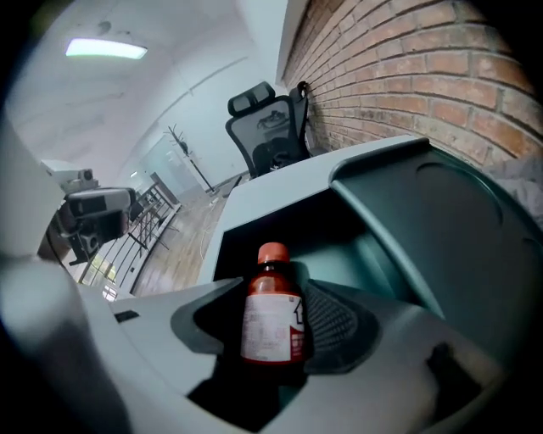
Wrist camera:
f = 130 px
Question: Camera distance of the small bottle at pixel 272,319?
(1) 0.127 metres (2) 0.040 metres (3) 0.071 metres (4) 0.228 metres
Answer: 3

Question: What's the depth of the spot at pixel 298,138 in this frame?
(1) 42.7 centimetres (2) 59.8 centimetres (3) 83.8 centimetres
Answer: 3

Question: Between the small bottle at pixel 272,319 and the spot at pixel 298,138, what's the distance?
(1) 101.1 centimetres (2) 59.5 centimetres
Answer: 1

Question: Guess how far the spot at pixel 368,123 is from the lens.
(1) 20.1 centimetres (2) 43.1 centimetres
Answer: 2

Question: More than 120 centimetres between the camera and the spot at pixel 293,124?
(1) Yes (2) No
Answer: 2

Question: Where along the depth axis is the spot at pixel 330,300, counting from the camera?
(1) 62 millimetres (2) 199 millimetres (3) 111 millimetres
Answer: 1

